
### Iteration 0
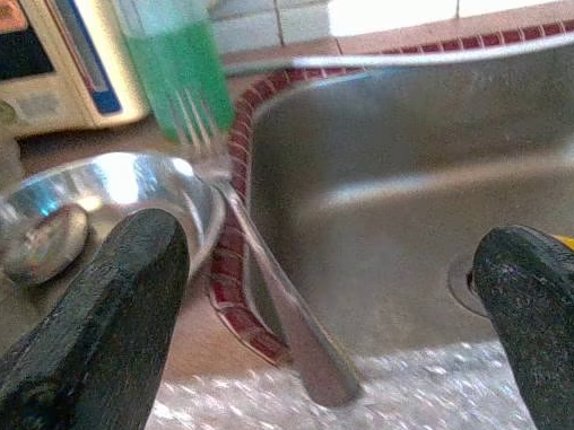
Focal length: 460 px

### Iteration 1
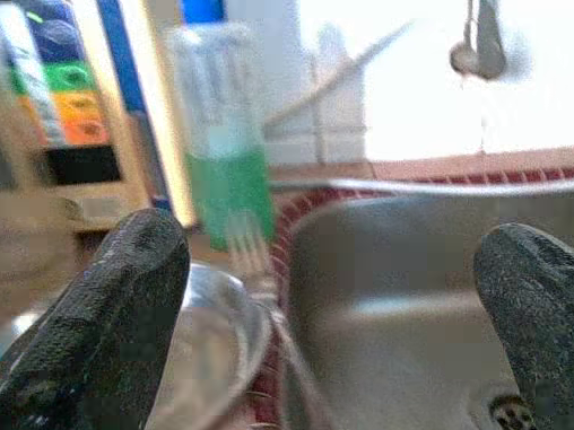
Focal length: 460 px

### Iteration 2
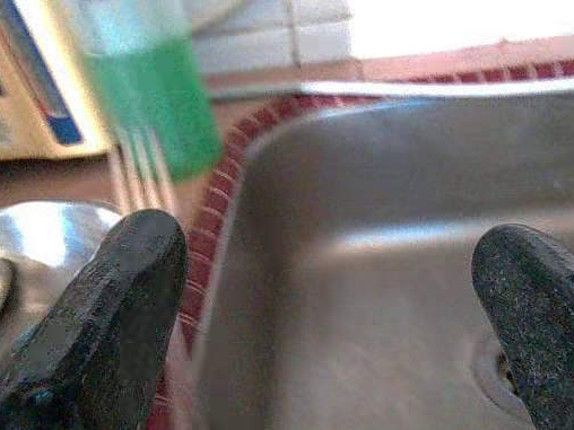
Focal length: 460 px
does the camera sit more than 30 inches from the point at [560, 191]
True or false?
False.
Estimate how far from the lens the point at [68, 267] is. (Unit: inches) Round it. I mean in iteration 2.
9 inches.
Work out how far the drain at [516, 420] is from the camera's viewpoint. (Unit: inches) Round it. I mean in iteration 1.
15 inches.
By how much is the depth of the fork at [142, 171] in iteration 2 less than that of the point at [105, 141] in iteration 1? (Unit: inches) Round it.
2 inches.
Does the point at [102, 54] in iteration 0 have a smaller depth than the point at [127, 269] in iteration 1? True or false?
False.
